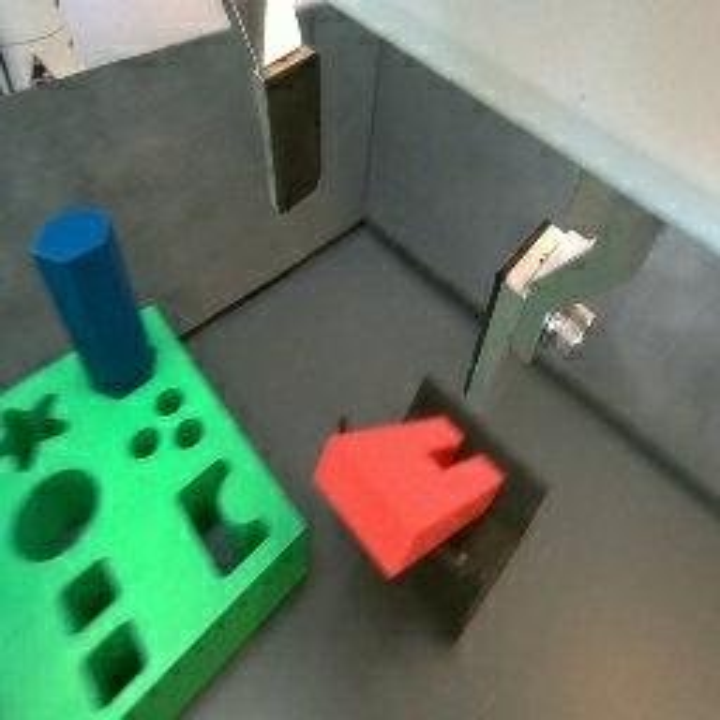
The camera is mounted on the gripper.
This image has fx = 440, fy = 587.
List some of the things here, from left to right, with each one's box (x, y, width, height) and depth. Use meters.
- green shape sorter board: [0, 309, 309, 411], 0.284 m
- blue hexagonal peg: [34, 208, 121, 189], 0.279 m
- red notched block: [315, 416, 188, 163], 0.247 m

